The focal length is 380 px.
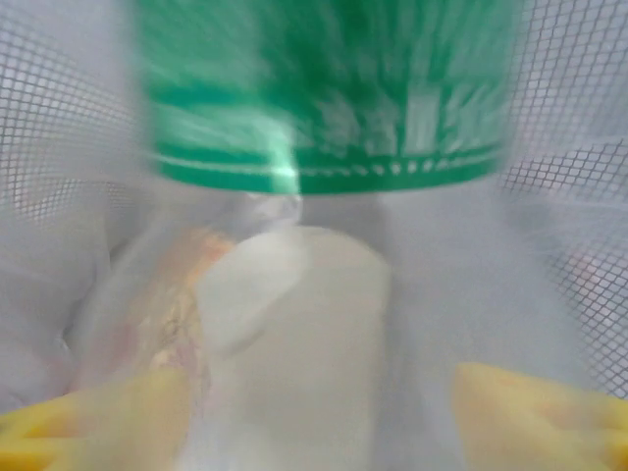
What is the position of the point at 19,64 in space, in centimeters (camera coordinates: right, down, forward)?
(-22.3, -13.0, 28.6)

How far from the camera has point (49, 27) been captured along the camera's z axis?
9.97 inches

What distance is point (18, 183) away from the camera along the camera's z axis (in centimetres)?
27.2

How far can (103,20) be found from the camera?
0.823 feet

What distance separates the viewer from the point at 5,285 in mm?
255

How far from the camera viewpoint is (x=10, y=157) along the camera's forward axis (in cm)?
27.4

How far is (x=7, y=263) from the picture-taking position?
0.26m

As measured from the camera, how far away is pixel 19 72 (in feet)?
0.95

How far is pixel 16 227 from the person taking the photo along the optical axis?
265mm

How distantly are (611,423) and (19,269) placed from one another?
12.61 inches

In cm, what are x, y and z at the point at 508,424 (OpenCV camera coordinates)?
(3.7, 3.6, 7.3)

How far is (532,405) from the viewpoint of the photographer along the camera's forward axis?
0.07 m

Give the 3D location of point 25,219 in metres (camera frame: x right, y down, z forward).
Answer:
(-0.205, -0.012, 0.268)
